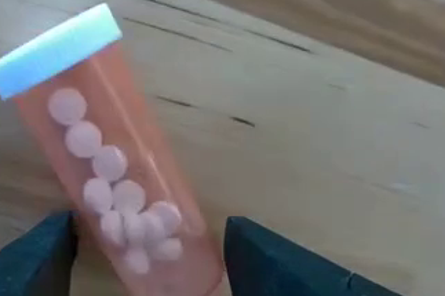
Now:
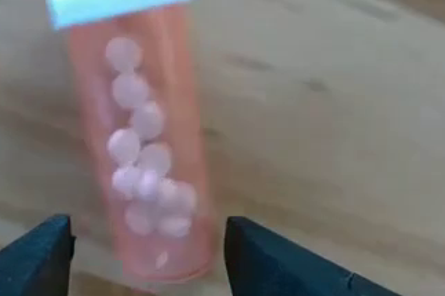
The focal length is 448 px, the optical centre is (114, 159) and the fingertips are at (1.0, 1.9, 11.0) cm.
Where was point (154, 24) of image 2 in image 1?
[95, 70]
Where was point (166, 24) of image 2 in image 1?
[102, 68]
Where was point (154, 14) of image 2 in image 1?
[91, 60]
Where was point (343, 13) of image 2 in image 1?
[262, 50]
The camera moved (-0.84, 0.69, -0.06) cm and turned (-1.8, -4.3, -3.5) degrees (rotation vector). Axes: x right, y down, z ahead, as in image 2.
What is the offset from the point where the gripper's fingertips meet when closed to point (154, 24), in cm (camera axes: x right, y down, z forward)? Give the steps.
Match in image 1: (95, 70)
Lens distortion: small
With the camera's turn undone = (95, 70) rotated by (1.8, 4.3, 3.5) degrees = (135, 55)
Disparity in y = 55 - 24 = 31 px
Pixels from centre = 55 - 159 = -104 px
Depth = (focal length * move down - pixels from centre * move ahead) / disparity = (448 * 0.69 - (-104) * (-0.06)) / 31 = (309.12 - 6.24) / 31 = 302.88 / 31 = 9.8 cm
Right of the camera = (x - centre x) * depth / focal length = (154 - 114) * 9.8 / 448 = 0.9 cm
Down from the camera = (y - centre y) * depth / focal length = (24 - 159) * 9.8 / 448 = -3.0 cm
Offset = (right, down, depth) - fingertips = (0.9, -3.0, 9.8) - (1.0, 1.9, 11.0) = (-0.1, -4.9, -1.2) cm
Between the fingers? no
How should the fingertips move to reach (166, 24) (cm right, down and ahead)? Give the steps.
Match in image 1: (102, 68)
Lens distortion: small
With the camera's turn undone = (102, 68) rotated by (1.8, 4.3, 3.5) degrees = (142, 54)
Disparity in y = 54 - 24 = 30 px
Pixels from centre = 54 - 159 = -105 px
Depth = (focal length * move down - pixels from centre * move ahead) / disparity = (448 * 0.69 - (-105) * (-0.06)) / 30 = (309.12 - 6.3) / 30 = 302.82 / 30 = 10.1 cm
Right of the camera = (x - centre x) * depth / focal length = (166 - 114) * 10.1 / 448 = 1.2 cm
Down from the camera = (y - centre y) * depth / focal length = (24 - 159) * 10.1 / 448 = -3.0 cm
Offset = (right, down, depth) - fingertips = (1.2, -3.0, 10.1) - (1.0, 1.9, 11.0) = (0.2, -4.9, -0.9) cm
Between the fingers? no
